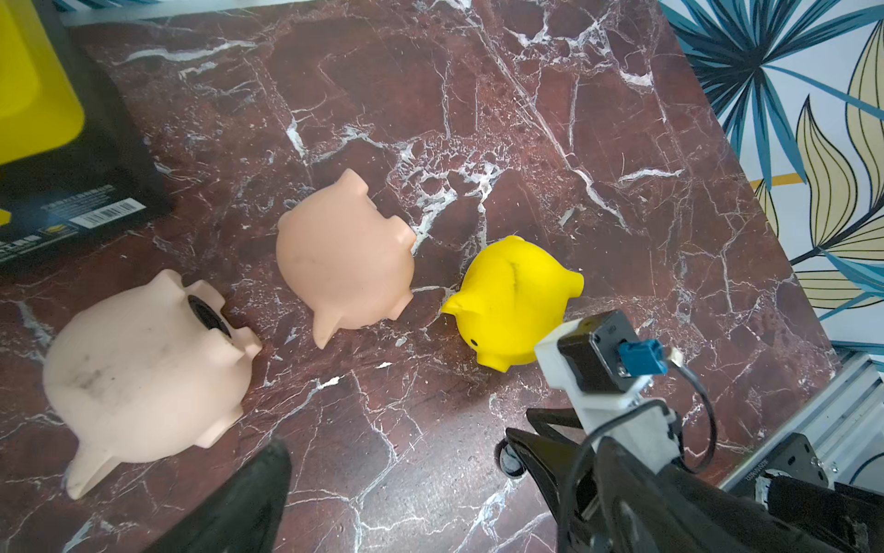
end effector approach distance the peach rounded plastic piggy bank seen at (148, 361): 8.5 centimeters
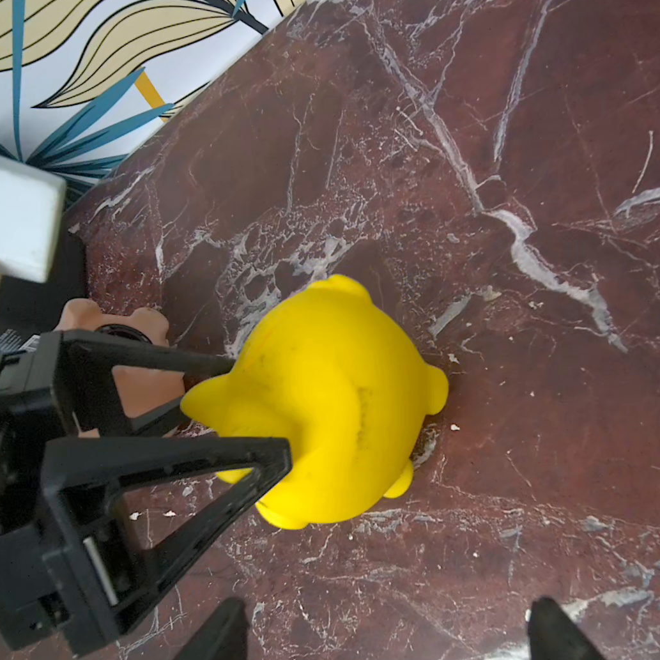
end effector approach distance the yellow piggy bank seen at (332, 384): 11.0 centimeters
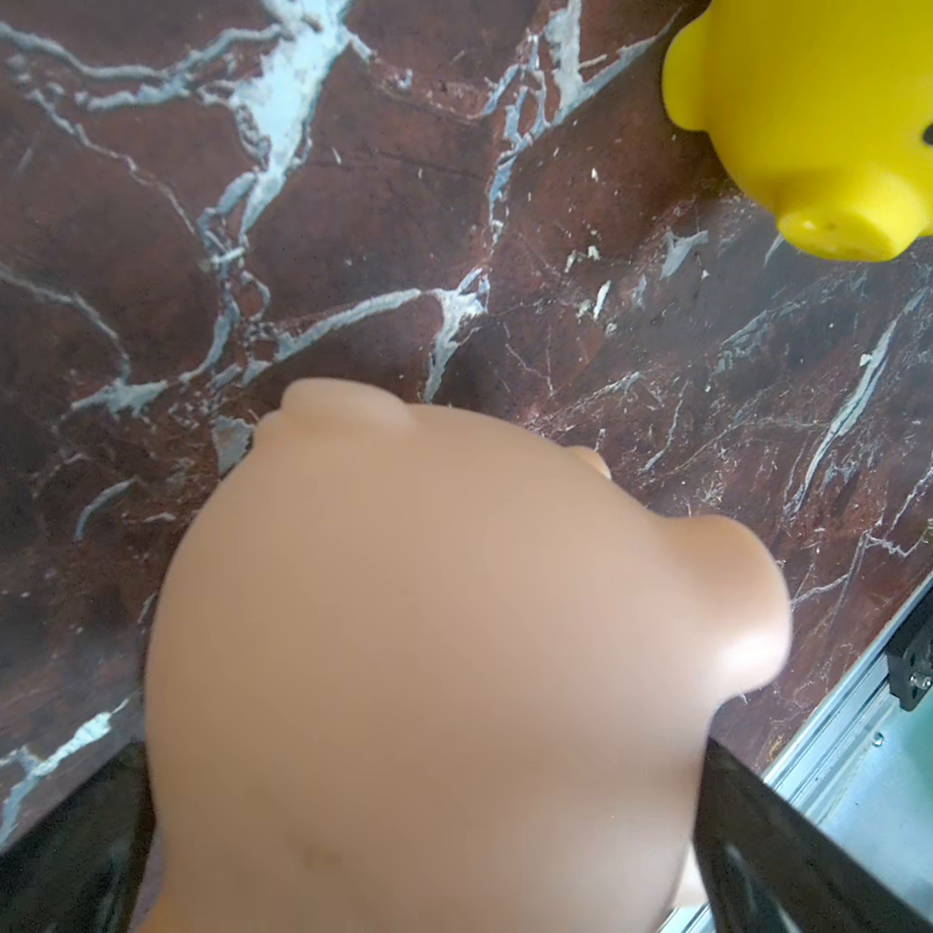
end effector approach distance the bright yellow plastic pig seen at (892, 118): 7.5 centimeters
